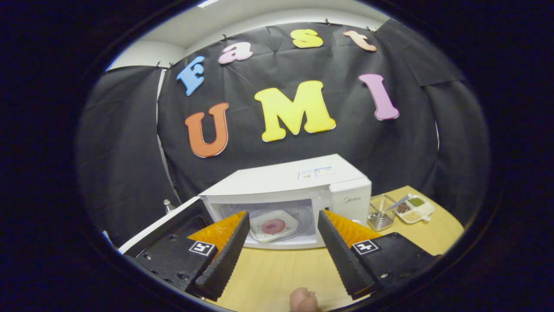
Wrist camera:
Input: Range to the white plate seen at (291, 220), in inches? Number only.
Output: 17.2
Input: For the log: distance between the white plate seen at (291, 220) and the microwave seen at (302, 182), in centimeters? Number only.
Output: 22.1
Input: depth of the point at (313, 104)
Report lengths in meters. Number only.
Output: 0.577
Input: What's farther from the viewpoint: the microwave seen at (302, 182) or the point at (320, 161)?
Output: point at (320, 161)
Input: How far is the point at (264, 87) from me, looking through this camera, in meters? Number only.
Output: 0.605
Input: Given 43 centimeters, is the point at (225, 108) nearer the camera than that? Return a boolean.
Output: False
